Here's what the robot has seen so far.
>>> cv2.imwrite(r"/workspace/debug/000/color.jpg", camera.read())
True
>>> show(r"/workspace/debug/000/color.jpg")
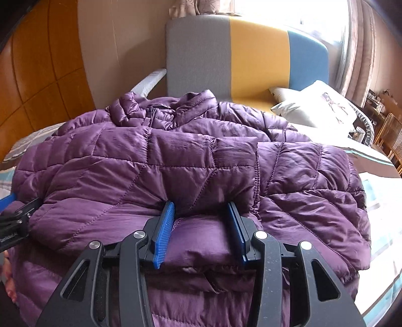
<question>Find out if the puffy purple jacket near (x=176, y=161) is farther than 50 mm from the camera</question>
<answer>yes</answer>
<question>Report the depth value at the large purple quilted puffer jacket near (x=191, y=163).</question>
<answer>121 mm</answer>
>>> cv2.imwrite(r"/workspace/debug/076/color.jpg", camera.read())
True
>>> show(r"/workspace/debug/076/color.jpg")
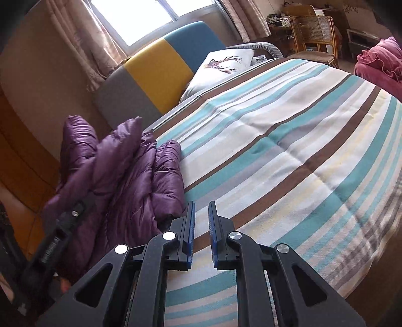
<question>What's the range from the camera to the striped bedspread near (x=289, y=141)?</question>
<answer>185 mm</answer>
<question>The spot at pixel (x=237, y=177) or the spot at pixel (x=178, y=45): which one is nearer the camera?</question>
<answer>the spot at pixel (x=237, y=177)</answer>
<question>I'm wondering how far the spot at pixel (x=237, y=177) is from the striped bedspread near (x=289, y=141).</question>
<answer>88 mm</answer>
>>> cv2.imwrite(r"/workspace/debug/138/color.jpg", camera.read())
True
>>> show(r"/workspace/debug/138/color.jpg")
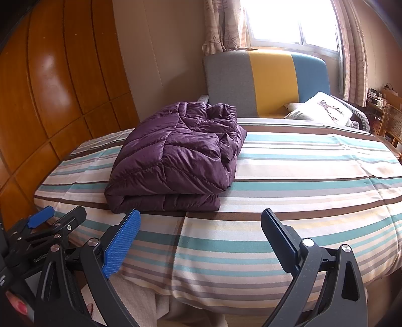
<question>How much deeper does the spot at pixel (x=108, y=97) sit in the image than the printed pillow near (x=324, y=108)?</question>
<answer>518 mm</answer>
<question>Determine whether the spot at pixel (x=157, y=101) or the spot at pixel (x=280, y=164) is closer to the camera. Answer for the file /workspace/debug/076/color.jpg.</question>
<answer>the spot at pixel (x=280, y=164)</answer>
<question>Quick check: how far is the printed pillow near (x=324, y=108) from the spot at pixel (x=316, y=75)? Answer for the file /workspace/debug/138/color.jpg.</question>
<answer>509 mm</answer>
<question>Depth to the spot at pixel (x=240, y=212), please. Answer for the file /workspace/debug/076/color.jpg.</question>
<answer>160 mm</answer>
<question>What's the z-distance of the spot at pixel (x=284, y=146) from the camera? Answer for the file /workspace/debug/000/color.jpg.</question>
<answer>158 mm</answer>
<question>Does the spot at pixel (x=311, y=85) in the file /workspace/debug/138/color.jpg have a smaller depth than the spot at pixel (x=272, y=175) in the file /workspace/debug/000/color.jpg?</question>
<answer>no</answer>
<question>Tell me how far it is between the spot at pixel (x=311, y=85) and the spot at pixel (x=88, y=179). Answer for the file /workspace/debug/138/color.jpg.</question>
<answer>1534 mm</answer>
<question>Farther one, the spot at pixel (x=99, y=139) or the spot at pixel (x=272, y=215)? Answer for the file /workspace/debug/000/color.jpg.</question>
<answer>the spot at pixel (x=99, y=139)</answer>
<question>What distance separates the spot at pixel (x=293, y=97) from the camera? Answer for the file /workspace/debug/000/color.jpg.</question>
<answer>526 mm</answer>
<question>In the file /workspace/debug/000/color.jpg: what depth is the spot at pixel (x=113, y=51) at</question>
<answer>853 mm</answer>
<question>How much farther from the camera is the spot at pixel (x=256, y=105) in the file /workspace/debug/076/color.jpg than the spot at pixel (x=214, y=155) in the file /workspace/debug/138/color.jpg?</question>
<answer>50 mm</answer>
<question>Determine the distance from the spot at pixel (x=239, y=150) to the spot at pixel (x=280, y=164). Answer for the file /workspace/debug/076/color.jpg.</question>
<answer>69 mm</answer>
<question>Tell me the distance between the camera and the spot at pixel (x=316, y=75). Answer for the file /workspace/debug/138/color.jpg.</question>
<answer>852 mm</answer>
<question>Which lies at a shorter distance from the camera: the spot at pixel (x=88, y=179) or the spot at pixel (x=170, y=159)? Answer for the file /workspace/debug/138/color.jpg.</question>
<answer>the spot at pixel (x=170, y=159)</answer>
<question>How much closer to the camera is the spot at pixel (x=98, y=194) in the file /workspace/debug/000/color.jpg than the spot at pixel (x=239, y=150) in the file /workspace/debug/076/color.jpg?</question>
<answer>105 mm</answer>
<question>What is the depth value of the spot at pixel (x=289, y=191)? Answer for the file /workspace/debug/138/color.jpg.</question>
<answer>247 mm</answer>
